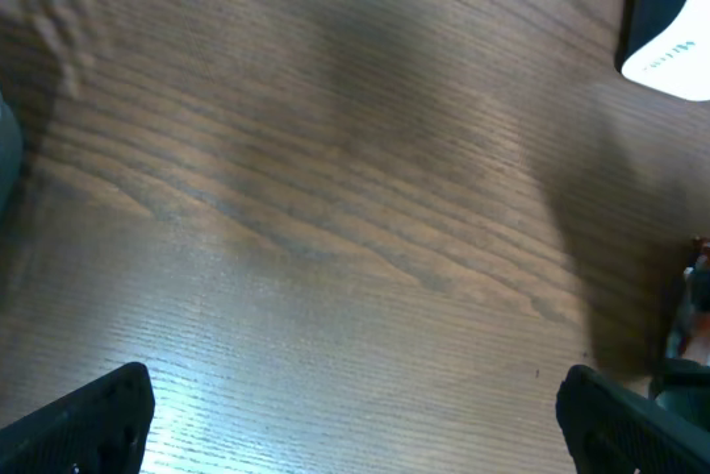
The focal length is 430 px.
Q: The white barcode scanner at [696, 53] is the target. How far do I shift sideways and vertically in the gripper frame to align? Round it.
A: 22 cm to the right, 6 cm up
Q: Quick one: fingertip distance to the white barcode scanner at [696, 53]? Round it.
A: approximately 33 cm
